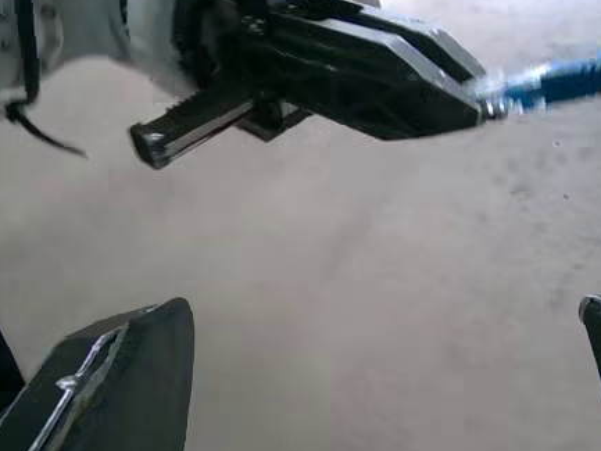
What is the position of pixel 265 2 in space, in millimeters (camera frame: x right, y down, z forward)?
(-10, -64, 160)

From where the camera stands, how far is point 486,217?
0.658 ft

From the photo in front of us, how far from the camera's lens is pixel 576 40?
24.4 cm

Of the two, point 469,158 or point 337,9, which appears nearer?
point 337,9

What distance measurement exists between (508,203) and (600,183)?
0.103 ft

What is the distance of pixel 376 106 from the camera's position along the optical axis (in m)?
0.145

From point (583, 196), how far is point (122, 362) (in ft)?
0.565

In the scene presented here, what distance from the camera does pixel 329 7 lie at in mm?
169

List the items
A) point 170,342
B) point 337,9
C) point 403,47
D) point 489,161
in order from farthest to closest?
point 489,161, point 337,9, point 403,47, point 170,342

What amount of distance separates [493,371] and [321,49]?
107 millimetres

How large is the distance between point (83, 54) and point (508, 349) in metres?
0.194

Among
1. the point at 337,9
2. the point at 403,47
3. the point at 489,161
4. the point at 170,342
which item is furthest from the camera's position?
the point at 489,161

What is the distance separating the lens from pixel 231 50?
172 millimetres

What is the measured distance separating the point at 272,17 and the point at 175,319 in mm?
104

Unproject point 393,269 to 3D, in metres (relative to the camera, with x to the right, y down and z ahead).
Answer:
(0.035, 0.017, 0.203)

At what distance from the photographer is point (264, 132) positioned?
19.1cm

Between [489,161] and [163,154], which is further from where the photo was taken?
[489,161]

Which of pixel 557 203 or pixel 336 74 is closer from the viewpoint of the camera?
pixel 336 74

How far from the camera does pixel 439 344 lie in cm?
17.5

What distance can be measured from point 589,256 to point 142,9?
0.536 ft

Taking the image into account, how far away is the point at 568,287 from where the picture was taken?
6.65 inches

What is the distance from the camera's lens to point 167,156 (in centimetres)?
16.2

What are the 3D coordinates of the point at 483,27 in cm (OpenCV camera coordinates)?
(9.3, -10.0, 27.9)
